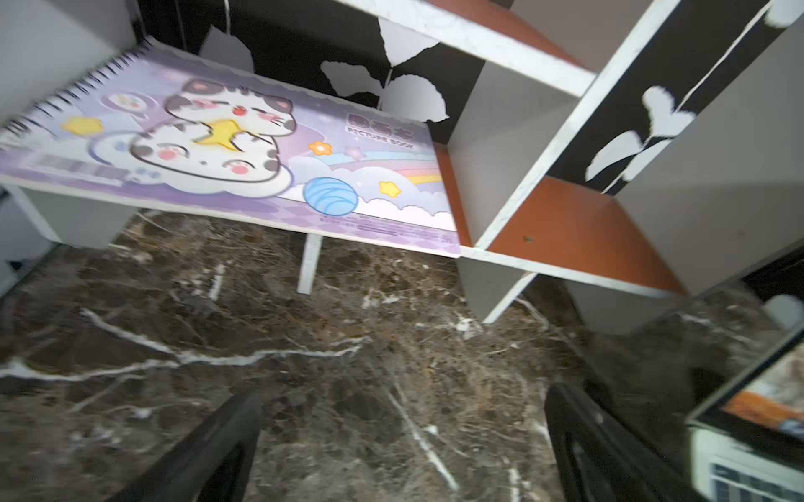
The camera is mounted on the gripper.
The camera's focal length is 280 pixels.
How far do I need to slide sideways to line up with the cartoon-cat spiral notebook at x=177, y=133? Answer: left by 15.5 centimetres
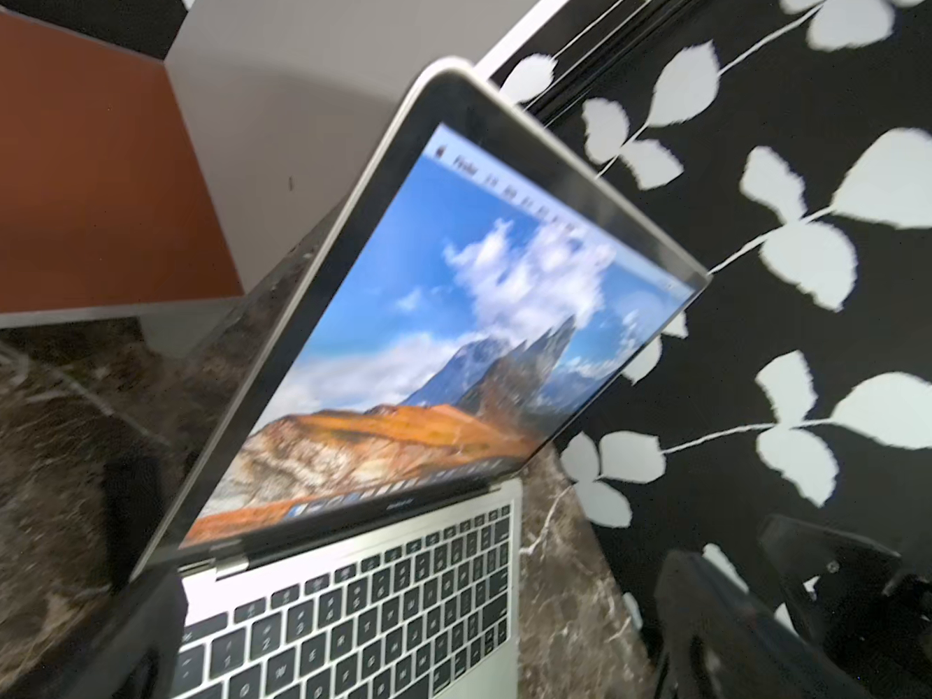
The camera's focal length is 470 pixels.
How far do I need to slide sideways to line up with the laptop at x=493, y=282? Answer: right by 3.0 centimetres
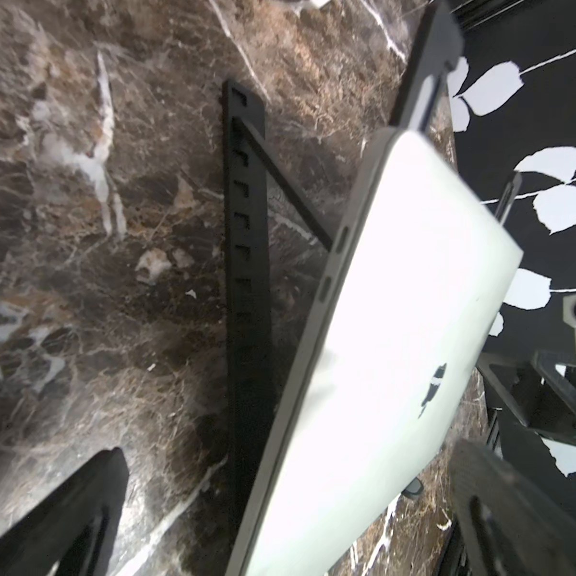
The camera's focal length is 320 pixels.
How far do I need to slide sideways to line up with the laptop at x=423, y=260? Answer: right by 5.6 centimetres
